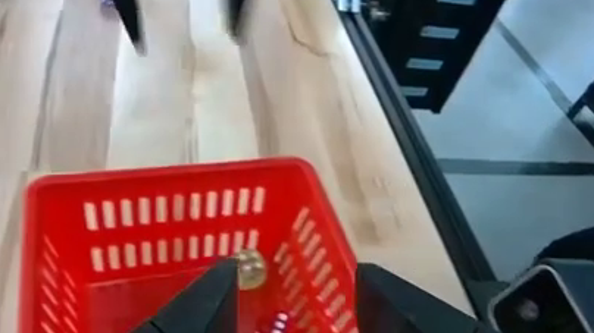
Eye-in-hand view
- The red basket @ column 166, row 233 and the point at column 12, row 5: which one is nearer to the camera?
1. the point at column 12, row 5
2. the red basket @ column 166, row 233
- 2.
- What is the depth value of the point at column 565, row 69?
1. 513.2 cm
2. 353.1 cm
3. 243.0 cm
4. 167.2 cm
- 3.
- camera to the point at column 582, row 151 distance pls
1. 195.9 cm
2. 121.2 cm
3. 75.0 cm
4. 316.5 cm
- 1.
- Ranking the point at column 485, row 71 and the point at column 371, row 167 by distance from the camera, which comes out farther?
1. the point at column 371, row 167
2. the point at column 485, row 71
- 2.
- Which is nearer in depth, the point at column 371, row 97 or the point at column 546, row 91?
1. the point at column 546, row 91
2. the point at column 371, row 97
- 2.
